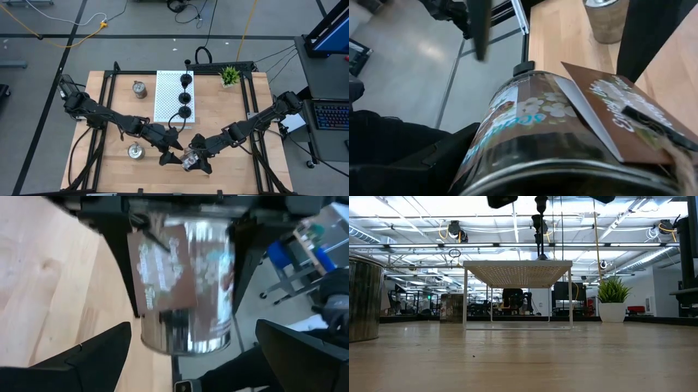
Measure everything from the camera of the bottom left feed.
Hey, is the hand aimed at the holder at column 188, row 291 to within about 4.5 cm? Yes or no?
Yes

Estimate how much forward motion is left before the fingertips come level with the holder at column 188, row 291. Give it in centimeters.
0.9

